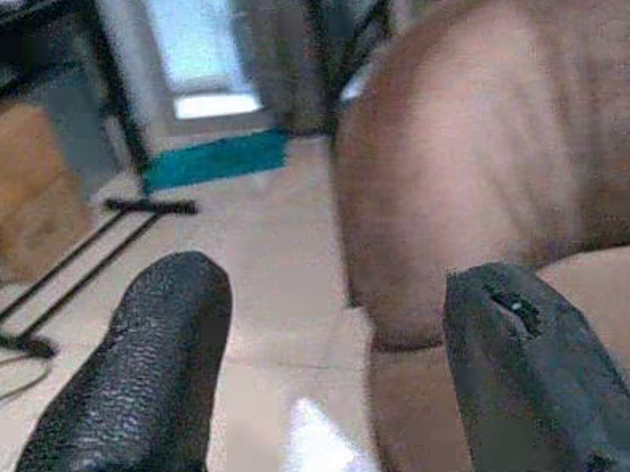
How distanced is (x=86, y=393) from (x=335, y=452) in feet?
2.189

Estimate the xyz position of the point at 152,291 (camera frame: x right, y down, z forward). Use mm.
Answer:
(-21, 7, 83)

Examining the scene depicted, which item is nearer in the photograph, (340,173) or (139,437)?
(139,437)

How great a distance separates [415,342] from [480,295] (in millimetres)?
713

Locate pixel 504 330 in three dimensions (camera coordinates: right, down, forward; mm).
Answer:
(23, 11, 78)

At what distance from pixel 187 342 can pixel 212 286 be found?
0.017 metres

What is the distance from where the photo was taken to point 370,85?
0.806 metres

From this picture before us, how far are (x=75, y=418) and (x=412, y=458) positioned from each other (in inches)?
26.69

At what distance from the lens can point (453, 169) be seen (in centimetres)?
75.8

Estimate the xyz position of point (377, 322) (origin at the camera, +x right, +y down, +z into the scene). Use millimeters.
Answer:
(73, 104, 776)

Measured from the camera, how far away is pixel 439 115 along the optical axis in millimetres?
761

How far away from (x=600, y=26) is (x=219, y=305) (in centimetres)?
86.4

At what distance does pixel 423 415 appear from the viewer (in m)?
0.712

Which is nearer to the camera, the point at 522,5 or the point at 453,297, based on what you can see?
the point at 453,297

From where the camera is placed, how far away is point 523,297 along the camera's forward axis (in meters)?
0.083

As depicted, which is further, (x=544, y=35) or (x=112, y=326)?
(x=544, y=35)

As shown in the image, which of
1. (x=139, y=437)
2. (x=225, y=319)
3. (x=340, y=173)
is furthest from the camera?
(x=340, y=173)

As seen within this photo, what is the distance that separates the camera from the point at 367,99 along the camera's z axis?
0.788 metres

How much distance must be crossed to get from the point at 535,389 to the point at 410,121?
0.699 meters

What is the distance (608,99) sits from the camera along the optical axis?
826mm

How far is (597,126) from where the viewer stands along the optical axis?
832 millimetres

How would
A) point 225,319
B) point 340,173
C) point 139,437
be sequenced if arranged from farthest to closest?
point 340,173 → point 225,319 → point 139,437

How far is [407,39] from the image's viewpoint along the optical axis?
845 mm
